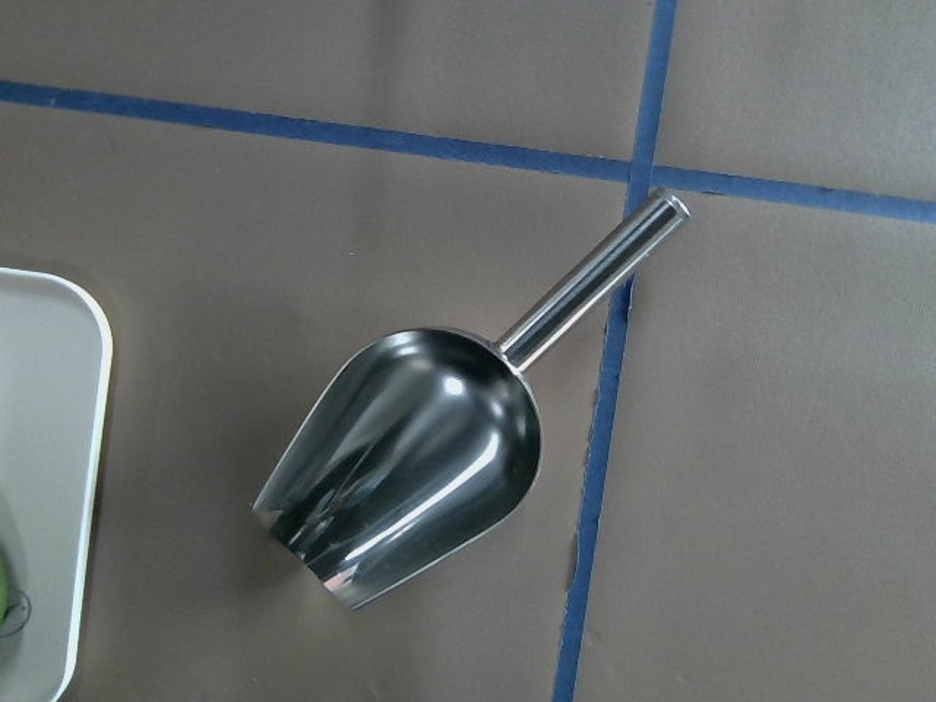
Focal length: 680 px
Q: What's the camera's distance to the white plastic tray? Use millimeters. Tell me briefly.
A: The white plastic tray sits about 330 millimetres away.
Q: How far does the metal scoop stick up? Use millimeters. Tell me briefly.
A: I'd say 55 millimetres.
